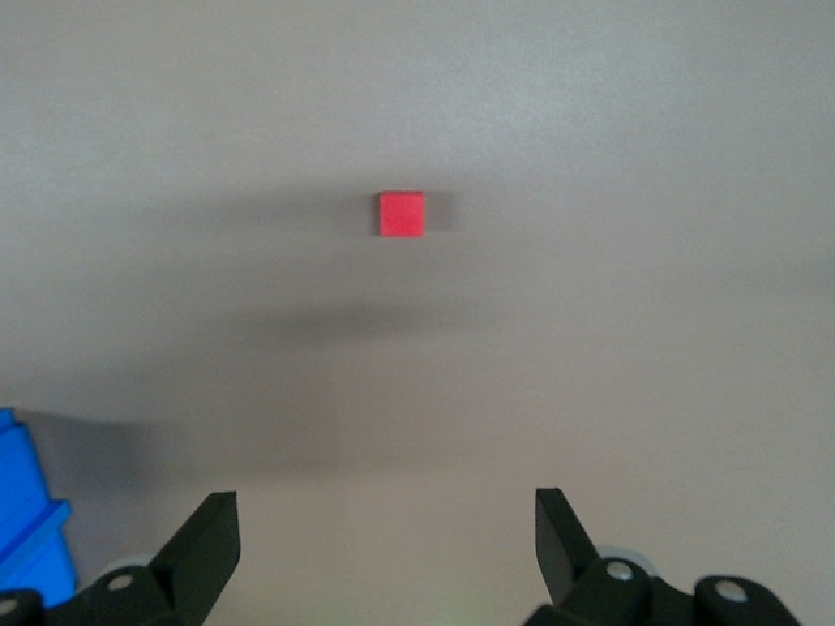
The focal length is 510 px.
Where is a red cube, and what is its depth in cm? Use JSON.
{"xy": [401, 208], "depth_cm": 41.9}
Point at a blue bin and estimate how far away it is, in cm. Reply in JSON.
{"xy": [35, 561], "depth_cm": 52.0}
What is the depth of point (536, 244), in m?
0.455
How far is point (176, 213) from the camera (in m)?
0.450
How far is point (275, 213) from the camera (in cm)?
44.9
